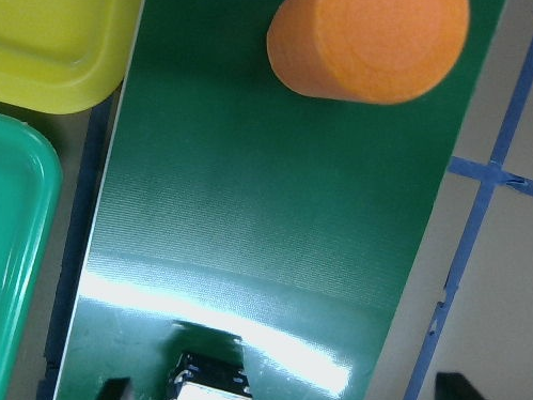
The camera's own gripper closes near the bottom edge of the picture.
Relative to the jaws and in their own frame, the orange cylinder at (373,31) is 22 mm to the right, 106 mm up and 21 mm back.
